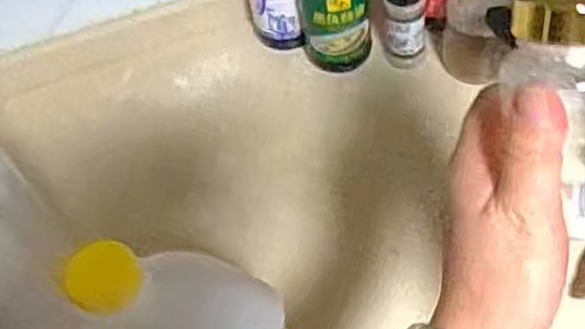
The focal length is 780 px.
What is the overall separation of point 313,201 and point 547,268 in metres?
0.381

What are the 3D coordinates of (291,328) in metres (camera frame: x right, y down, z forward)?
(0.000, 0.119, 0.570)

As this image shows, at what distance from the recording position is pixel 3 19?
740 millimetres

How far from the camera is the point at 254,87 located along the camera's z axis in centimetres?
74.2

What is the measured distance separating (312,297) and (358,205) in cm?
9.5

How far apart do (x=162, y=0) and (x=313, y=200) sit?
278 mm

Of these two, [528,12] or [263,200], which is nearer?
[528,12]

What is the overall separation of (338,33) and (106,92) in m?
0.230

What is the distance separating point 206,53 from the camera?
775 mm

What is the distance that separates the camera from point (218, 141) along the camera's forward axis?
2.302ft

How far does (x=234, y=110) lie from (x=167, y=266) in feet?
1.168

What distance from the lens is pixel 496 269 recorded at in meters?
0.280

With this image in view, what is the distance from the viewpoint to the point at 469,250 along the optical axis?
0.287 metres

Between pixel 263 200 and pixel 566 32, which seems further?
pixel 263 200

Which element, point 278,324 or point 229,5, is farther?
point 229,5

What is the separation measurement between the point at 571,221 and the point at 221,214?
391 mm

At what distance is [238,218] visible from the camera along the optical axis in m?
0.640

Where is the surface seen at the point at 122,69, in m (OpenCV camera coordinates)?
(-0.164, -0.093, 0.771)

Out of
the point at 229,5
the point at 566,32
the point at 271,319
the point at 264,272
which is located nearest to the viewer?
the point at 566,32

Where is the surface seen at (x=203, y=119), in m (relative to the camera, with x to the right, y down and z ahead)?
(-0.081, -0.042, 0.725)

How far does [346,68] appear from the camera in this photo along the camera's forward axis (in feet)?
2.414

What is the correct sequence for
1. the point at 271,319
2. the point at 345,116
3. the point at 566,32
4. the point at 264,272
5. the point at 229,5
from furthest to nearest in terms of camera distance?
the point at 229,5 → the point at 345,116 → the point at 264,272 → the point at 271,319 → the point at 566,32

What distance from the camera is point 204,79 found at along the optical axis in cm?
75.6
